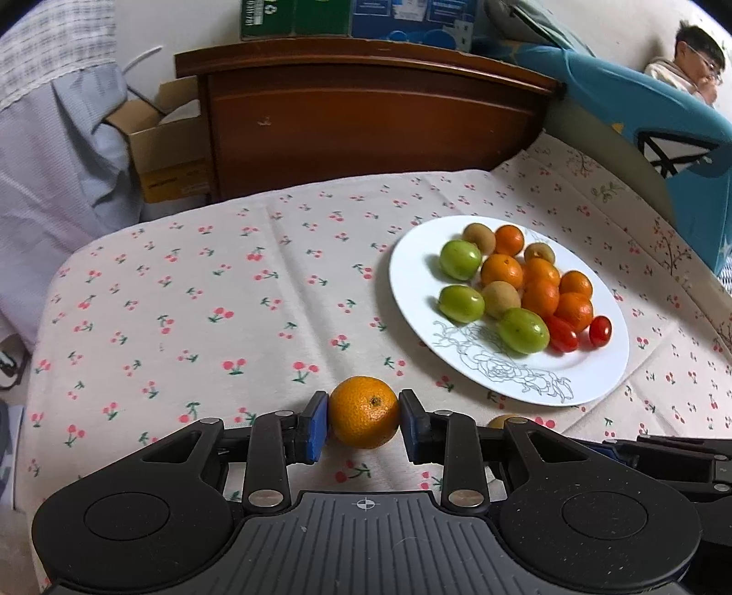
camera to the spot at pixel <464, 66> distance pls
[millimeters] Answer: 309 millimeters
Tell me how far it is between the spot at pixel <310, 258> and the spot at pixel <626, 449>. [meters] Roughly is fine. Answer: 0.25 meters
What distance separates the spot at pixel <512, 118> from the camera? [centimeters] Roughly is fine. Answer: 38 centimeters
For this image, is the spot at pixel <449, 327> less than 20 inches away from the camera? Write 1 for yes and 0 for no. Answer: 1
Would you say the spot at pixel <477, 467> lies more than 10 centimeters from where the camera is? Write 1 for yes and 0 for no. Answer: 0
